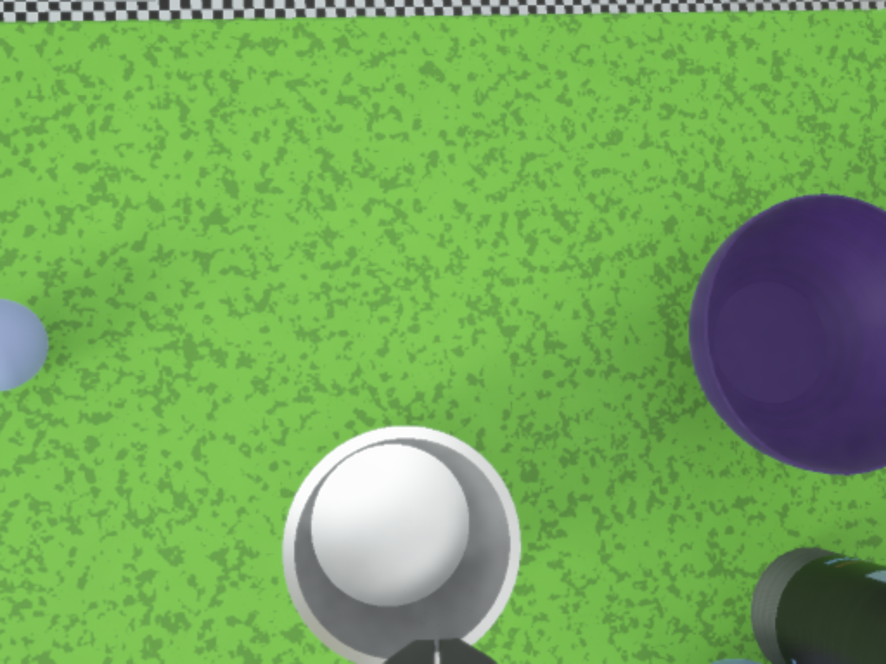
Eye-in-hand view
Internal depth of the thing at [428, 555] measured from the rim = 4.0 centimeters
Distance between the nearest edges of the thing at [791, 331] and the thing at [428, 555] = 7.3 centimeters
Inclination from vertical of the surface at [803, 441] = 38°
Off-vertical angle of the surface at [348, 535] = 90°
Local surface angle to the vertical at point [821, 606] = 0°
